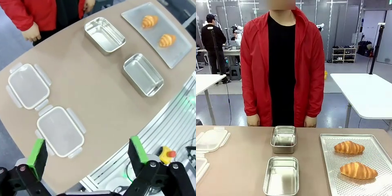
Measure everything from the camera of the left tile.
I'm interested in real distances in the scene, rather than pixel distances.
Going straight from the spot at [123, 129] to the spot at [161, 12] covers 0.79 m.
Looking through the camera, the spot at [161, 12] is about 0.81 m away.
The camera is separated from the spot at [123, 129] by 0.61 m.
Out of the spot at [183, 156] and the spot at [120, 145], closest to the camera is the spot at [120, 145].
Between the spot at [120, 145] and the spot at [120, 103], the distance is 0.18 m.
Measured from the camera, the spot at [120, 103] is 0.63 m away.
